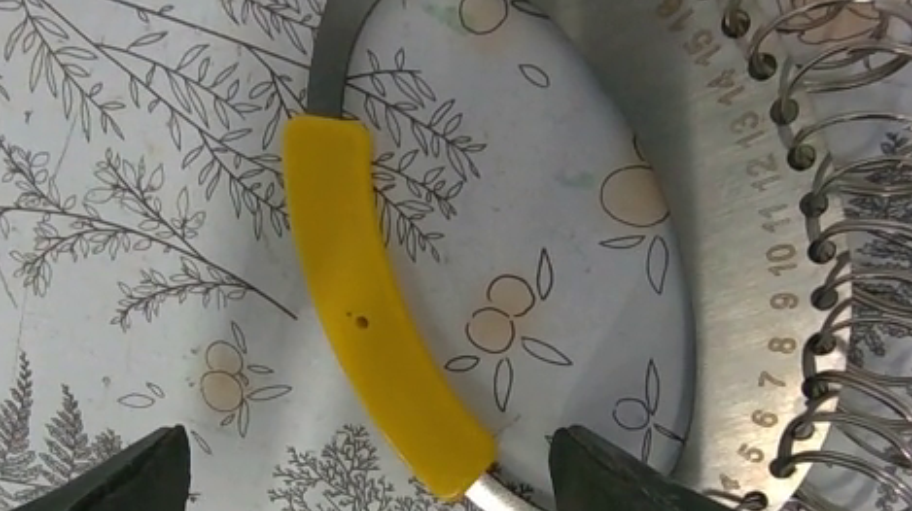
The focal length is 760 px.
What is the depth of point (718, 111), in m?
0.128
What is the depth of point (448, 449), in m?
0.153
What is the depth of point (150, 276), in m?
0.165
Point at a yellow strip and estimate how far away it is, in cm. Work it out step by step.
Location: (405, 395)
Edge pixels: (300, 117), (454, 498)
Size in pixels = √((454 - 300)² + (498 - 117)²) = 411 px
True size ≈ 8.1 cm
Depth = focal length · true size / size in pixels = 760 · 8.1 / 411 = 15.0 cm
